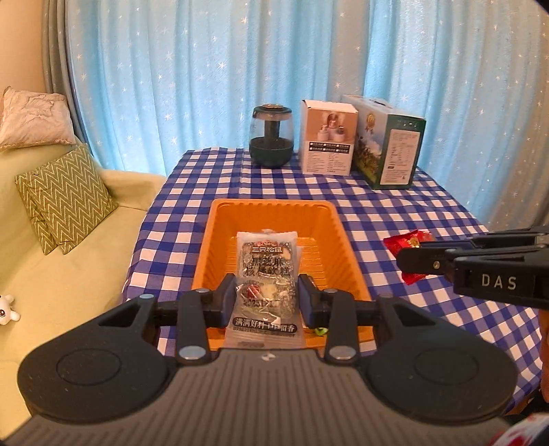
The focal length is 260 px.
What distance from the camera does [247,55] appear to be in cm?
78.1

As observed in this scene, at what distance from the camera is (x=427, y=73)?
2.153 feet

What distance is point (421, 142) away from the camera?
55.5 centimetres

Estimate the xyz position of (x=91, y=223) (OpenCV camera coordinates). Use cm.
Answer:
(-78.2, 3.0, 94.2)

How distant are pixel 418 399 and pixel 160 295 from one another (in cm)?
37.4

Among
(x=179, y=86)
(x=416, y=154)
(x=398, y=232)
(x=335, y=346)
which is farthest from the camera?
(x=179, y=86)

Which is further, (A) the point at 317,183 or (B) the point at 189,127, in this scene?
(B) the point at 189,127

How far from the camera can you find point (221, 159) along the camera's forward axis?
0.743 meters

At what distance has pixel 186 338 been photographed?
6.5cm

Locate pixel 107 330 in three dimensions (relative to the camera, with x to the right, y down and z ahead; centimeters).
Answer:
(-4.9, 3.5, 6.1)

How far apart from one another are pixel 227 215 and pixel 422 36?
857 millimetres

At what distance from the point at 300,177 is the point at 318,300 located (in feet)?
1.910

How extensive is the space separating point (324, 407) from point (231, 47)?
39.15 inches

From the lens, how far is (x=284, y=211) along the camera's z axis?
1.470ft

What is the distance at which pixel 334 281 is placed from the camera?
36.3cm

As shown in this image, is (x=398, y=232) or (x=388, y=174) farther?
(x=388, y=174)

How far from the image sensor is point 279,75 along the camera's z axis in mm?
817

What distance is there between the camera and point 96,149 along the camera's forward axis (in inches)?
44.55

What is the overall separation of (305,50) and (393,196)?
0.620 metres

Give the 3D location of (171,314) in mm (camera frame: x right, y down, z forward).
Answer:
(-37, 37, 87)

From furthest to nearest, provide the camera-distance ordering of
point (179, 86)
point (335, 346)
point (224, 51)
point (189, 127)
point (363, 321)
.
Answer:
1. point (189, 127)
2. point (179, 86)
3. point (224, 51)
4. point (363, 321)
5. point (335, 346)

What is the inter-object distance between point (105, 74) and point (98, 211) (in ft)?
2.128

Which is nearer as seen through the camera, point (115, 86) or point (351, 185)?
point (351, 185)
